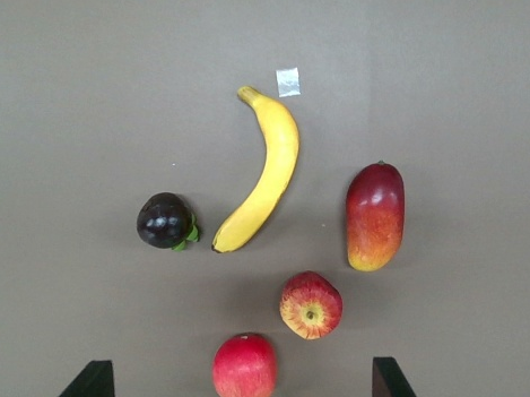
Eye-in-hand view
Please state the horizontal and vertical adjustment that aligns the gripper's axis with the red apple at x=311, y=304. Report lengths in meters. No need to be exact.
right: 0.05 metres, then down: 0.07 metres
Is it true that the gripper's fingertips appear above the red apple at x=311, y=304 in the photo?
no
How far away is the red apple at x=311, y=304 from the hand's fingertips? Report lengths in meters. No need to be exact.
0.32 metres
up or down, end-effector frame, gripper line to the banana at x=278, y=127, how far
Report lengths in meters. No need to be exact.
up: 0.12 metres
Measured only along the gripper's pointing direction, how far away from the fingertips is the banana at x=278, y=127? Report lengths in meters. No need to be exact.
0.32 metres
